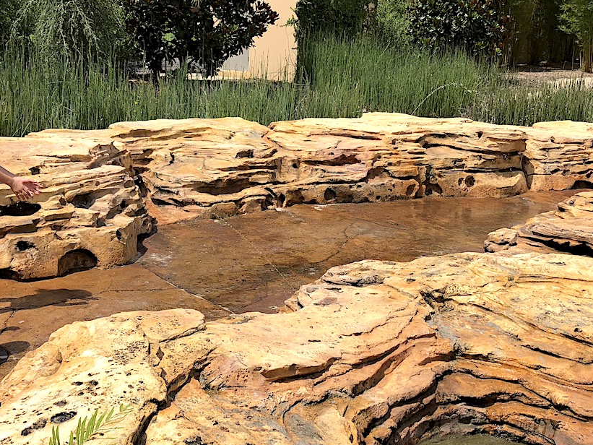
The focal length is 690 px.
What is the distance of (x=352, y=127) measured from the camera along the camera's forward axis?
808 cm

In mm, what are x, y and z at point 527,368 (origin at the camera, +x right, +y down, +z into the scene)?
(1146, 727, 3480)

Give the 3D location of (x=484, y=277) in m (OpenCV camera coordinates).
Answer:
(1.08, 0.32, 4.04)

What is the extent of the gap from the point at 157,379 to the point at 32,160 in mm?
3328

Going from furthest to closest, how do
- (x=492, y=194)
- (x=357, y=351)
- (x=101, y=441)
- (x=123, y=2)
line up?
(x=123, y=2) → (x=492, y=194) → (x=357, y=351) → (x=101, y=441)

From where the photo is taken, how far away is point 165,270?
204 inches

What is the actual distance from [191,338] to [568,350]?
187 cm

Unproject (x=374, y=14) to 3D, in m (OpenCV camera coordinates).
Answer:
(1.72, -4.59, 15.43)

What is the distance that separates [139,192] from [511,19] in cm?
1246

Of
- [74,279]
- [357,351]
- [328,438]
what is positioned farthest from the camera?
[74,279]

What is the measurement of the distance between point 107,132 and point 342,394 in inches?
190

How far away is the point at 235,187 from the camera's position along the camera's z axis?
6971 millimetres

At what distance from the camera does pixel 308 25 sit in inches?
548

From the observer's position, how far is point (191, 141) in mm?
7205

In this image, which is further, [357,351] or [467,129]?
[467,129]

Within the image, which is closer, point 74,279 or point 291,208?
point 74,279

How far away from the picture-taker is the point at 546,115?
1130 centimetres

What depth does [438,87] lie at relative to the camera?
11.0 m

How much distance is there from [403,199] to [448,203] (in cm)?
50

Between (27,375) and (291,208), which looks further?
(291,208)

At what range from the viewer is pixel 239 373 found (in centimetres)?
284

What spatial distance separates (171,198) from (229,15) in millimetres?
4528

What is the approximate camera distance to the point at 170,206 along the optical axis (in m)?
6.72
